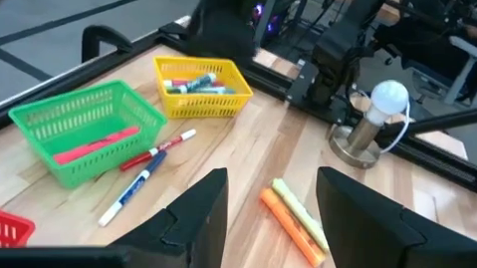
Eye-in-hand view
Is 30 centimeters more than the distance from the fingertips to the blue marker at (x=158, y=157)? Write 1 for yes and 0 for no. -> 0
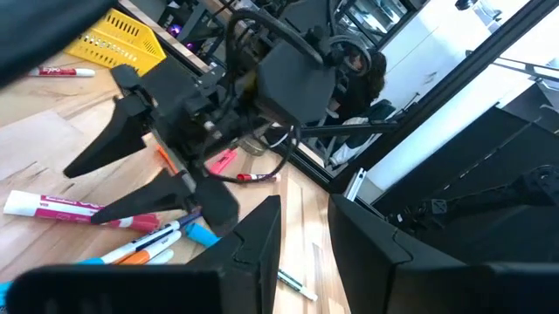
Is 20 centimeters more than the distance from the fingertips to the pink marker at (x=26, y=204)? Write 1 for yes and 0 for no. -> 0
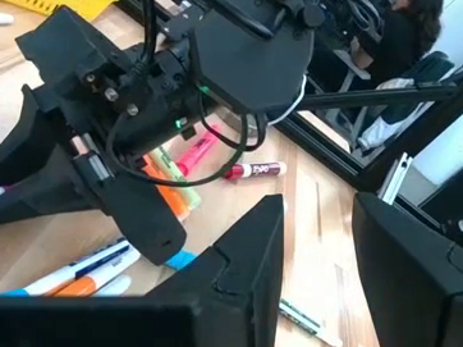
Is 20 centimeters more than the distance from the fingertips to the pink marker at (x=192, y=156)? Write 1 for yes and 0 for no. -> 0
